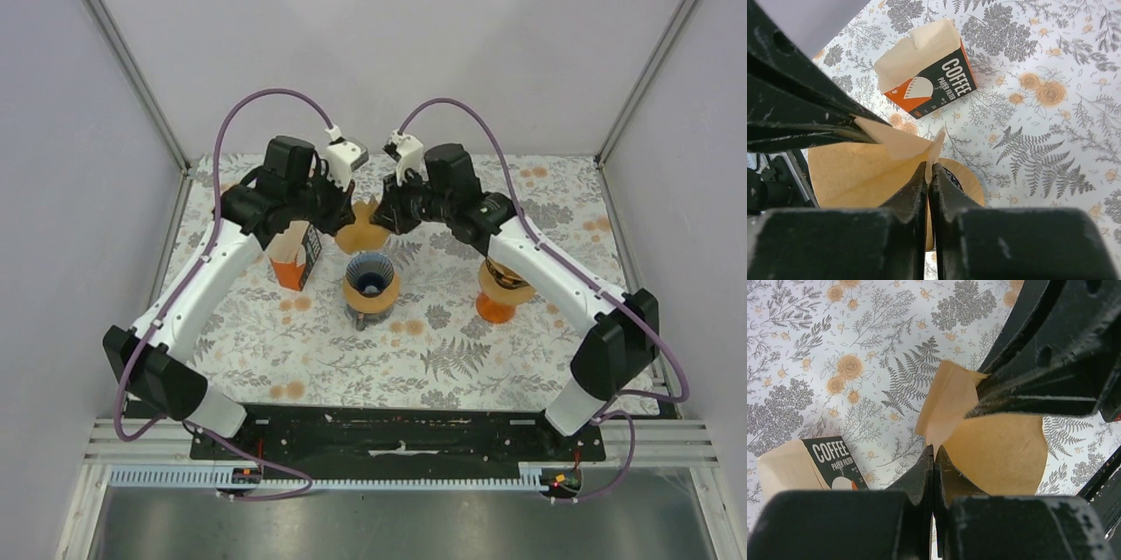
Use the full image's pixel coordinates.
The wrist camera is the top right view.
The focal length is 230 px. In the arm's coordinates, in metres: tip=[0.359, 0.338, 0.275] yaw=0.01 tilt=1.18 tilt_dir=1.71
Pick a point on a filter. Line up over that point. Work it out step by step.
Filter: at (858, 169)
Spot straight below the gripper: (967, 184)
Error right in the picture ≈ -0.049 m
Error up in the picture ≈ 0.001 m
Picture right, in the arm's axes = (cos(yaw), sin(yaw)) = (cos(0.01), sin(0.01)) = (1.000, 0.010)
Picture up, in the arm's axes = (-sin(yaw), cos(yaw)) = (-0.010, 1.000)
Move = error right × picture right + error up × picture up = -0.049 × (1.000, 0.010) + 0.001 × (-0.010, 1.000) = (-0.049, 0.001) m
Goal = tip + move = (0.359, 0.338) + (-0.049, 0.001) = (0.310, 0.339) m
Length of the move = √((-0.049)² + 0.001²) = 0.049 m
Lined up already (within 0.02 m)? 0.049 ≥ 0.02, so no
